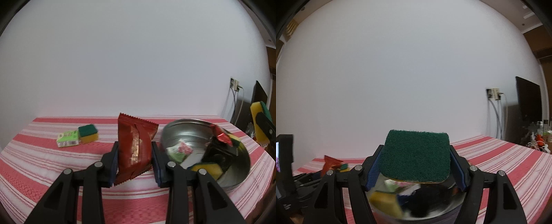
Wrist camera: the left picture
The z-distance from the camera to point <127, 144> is 4.2 inches.
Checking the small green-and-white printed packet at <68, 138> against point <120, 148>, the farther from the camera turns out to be the small green-and-white printed packet at <68, 138>.
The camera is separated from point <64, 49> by 11.3 inches.
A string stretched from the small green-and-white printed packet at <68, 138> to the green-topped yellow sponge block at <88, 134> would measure 2.3 inches.
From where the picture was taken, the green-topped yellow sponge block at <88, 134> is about 10.3 inches away.
